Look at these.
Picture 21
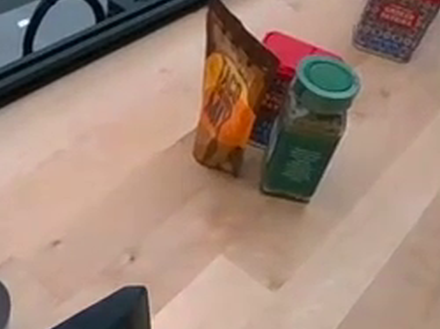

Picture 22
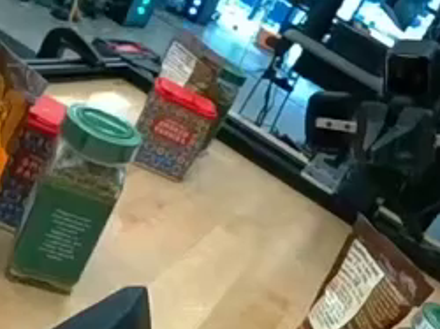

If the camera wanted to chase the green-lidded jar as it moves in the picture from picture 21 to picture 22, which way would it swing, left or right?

Left.

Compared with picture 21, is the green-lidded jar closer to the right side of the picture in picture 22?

No.

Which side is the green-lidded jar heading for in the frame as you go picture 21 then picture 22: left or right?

Left.

